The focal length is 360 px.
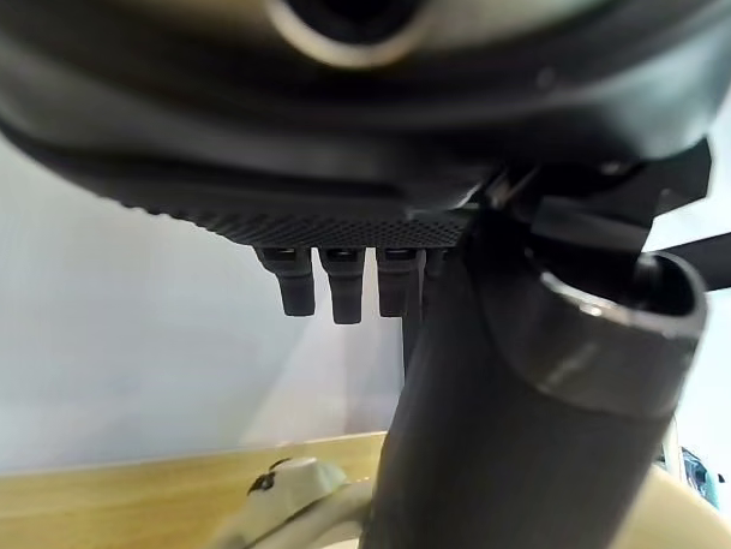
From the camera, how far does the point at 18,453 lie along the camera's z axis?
18.5 centimetres

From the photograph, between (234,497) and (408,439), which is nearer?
(408,439)

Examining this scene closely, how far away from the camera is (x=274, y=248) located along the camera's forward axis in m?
0.107

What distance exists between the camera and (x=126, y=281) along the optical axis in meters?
0.229

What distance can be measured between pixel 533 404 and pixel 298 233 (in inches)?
2.42

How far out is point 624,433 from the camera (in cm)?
5.9

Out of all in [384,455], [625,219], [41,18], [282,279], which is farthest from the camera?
[282,279]

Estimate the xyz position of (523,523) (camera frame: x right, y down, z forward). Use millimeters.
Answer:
(30, 48, 67)

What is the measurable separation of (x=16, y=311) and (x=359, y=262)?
0.627 feet

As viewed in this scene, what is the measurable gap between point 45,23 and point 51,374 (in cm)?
22.3

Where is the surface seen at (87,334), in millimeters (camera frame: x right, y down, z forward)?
(-155, 34, 213)

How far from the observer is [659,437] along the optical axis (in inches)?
2.45

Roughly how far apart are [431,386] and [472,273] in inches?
1.00

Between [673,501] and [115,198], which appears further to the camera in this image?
[673,501]

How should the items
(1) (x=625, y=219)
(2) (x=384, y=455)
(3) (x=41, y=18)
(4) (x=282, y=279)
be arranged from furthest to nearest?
(4) (x=282, y=279)
(2) (x=384, y=455)
(1) (x=625, y=219)
(3) (x=41, y=18)

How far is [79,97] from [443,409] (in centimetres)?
7.3

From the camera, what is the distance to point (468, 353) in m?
0.066

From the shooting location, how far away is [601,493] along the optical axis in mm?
63

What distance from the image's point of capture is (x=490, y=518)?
0.068 metres

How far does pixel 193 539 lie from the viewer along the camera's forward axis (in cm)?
17.7

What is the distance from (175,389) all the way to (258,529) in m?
0.143

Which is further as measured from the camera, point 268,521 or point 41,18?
point 268,521

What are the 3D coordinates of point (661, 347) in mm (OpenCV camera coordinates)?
(47, 12, 55)
